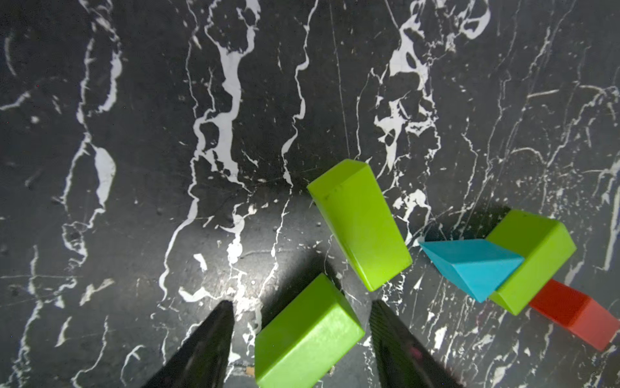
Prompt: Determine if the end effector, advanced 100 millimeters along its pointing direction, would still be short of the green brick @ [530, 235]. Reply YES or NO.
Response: NO

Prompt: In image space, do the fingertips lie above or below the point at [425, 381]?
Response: above

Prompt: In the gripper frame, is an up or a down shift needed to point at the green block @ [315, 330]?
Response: down

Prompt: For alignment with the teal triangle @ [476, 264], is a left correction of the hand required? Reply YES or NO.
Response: NO

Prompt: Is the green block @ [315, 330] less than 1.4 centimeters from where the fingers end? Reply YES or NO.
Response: NO

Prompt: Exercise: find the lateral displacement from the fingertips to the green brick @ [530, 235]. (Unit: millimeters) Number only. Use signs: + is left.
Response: -150

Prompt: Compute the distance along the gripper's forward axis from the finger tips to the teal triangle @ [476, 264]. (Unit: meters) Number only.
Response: 0.034

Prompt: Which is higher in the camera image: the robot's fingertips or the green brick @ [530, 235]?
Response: the green brick @ [530, 235]

